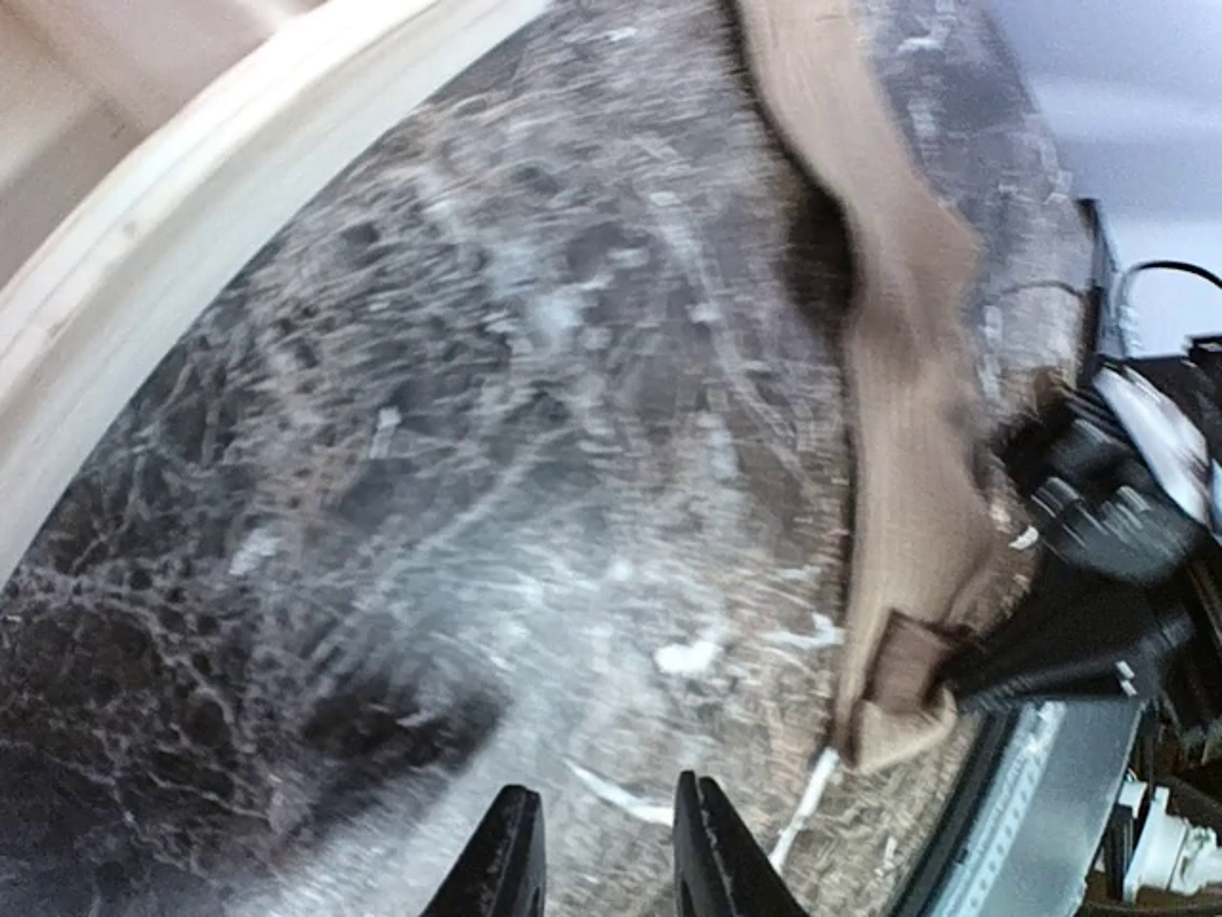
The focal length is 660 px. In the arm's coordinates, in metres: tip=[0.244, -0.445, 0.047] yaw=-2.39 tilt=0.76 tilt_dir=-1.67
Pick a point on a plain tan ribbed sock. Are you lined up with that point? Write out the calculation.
Plain tan ribbed sock: pixel (923, 535)
Going straight down, the gripper lands at: (518, 750)
Offset right in the image ≈ 0.140 m
Offset up in the image ≈ 0.033 m
Image right, in the arm's axes = (cos(yaw), sin(yaw)) = (cos(-2.39), sin(-2.39)) = (-0.731, -0.683)
Image up, in the arm's axes = (-sin(yaw), cos(yaw)) = (0.683, -0.731)
Move = offset right * image right + offset up * image up = 0.140 * (-0.731, -0.683) + 0.033 * (0.683, -0.731) = (-0.080, -0.120) m
Target = tip + move = (0.244, -0.445) + (-0.080, -0.120) = (0.164, -0.565) m
Length of the move = sqrt((-0.080)^2 + (-0.120)^2) = 0.144 m
Lined up (within 0.02 m)? 0.144 >= 0.02, so no
